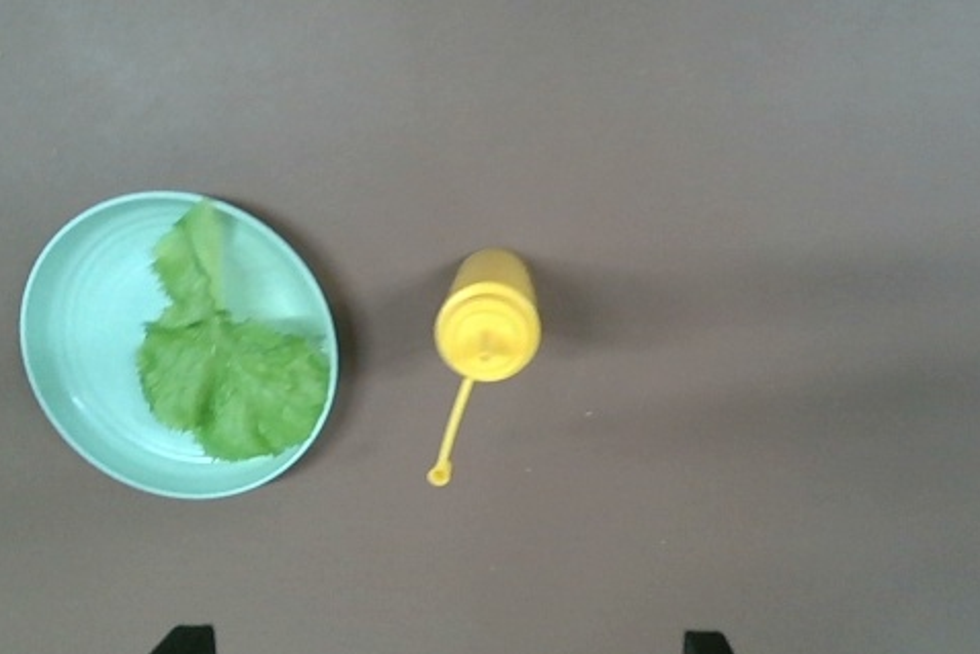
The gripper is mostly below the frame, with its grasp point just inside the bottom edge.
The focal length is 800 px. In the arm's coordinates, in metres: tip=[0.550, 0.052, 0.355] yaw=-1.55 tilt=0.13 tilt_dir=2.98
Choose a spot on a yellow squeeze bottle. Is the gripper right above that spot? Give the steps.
Yellow squeeze bottle: pixel (488, 324)
Where the gripper would land: (492, 377)
Offset right in the image ≈ 0.000 m
Offset up in the image ≈ 0.026 m
Image right, in the arm's axes = (cos(yaw), sin(yaw)) = (cos(-1.55), sin(-1.55)) = (0.021, -1.000)
Image up, in the arm's axes = (-sin(yaw), cos(yaw)) = (1.000, 0.021)
Move = offset right × image right + offset up × image up = 0.000 × (0.021, -1.000) + 0.026 × (1.000, 0.021) = (0.026, 0.001) m
Target = tip + move = (0.550, 0.052) + (0.026, 0.001) = (0.576, 0.053) m
Distance to move = √(0.026² + 0.001²) = 0.026 m
Lined up (within 0.02 m)? 0.026 ≥ 0.02, so no
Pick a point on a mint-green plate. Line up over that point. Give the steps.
Mint-green plate: pixel (91, 296)
Where the gripper would land: (492, 377)
Offset right in the image ≈ -0.262 m
Offset up in the image ≈ 0.017 m
Image right, in the arm's axes = (cos(yaw), sin(yaw)) = (cos(-1.55), sin(-1.55)) = (0.021, -1.000)
Image up, in the arm's axes = (-sin(yaw), cos(yaw)) = (1.000, 0.021)
Move = offset right × image right + offset up × image up = -0.262 × (0.021, -1.000) + 0.017 × (1.000, 0.021) = (0.011, 0.262) m
Target = tip + move = (0.550, 0.052) + (0.011, 0.262) = (0.561, 0.314) m
Distance to move = √(0.011² + 0.262²) = 0.262 m
Lined up before moving (within 0.02 m)? 0.262 ≥ 0.02, so no
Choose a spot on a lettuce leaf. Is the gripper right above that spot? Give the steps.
Lettuce leaf: pixel (232, 382)
Where the gripper would land: (492, 377)
Offset right in the image ≈ -0.172 m
Offset up in the image ≈ -0.037 m
Image right, in the arm's axes = (cos(yaw), sin(yaw)) = (cos(-1.55), sin(-1.55)) = (0.021, -1.000)
Image up, in the arm's axes = (-sin(yaw), cos(yaw)) = (1.000, 0.021)
Move = offset right × image right + offset up × image up = -0.172 × (0.021, -1.000) + (-0.037) × (1.000, 0.021) = (-0.041, 0.171) m
Target = tip + move = (0.550, 0.052) + (-0.041, 0.171) = (0.509, 0.223) m
Distance to move = √((-0.041)² + 0.171²) = 0.176 m
Lined up (within 0.02 m)? 0.176 ≥ 0.02, so no
